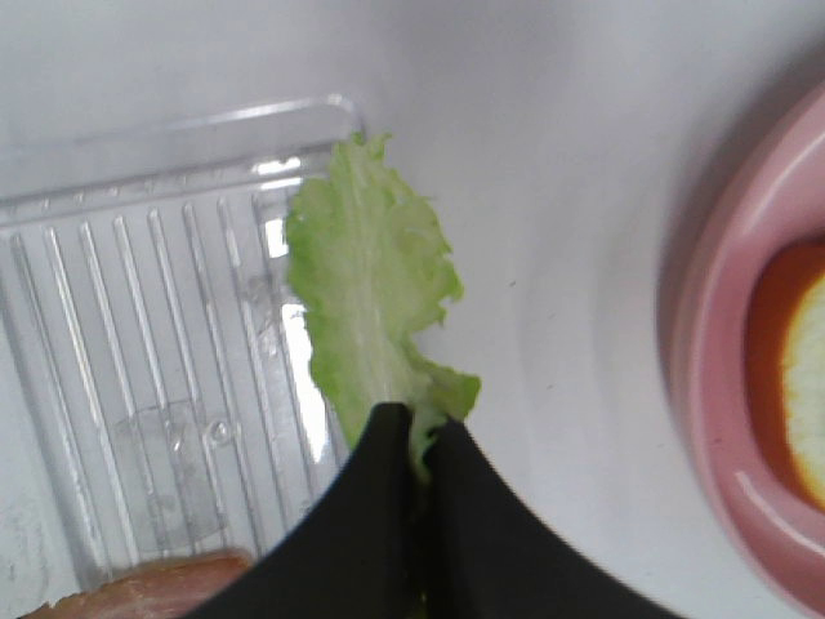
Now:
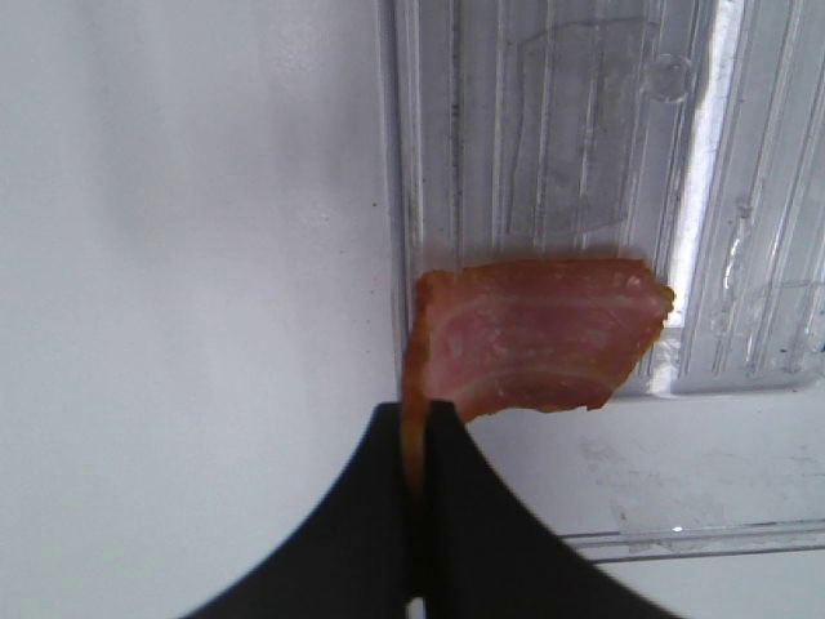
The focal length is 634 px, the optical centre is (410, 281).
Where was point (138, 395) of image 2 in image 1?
out of view
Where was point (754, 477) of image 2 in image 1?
out of view
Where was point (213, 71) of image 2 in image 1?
out of view
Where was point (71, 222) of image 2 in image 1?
out of view
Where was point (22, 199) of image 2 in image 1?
out of view
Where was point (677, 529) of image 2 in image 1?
out of view
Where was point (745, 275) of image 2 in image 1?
hidden
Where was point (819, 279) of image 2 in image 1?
hidden
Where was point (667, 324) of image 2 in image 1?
hidden
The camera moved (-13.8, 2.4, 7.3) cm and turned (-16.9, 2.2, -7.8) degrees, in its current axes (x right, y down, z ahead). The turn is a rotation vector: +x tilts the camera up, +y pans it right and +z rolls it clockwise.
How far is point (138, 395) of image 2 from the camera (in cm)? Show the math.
Match in image 1: out of view, so can't triangulate
Estimated depth ≈ 18.2 cm
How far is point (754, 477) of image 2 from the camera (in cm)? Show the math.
Match in image 1: out of view, so can't triangulate
Estimated depth ≈ 16.8 cm
